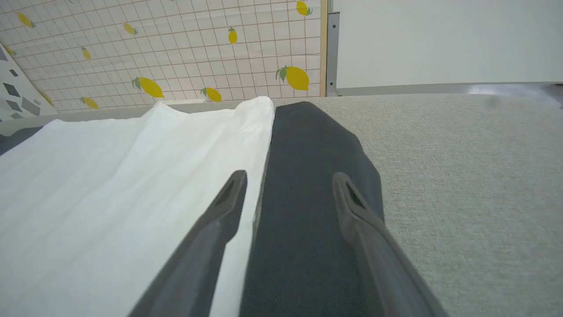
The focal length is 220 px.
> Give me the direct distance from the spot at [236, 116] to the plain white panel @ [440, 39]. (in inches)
35.9 in.
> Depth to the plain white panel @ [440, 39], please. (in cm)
77.7 cm.
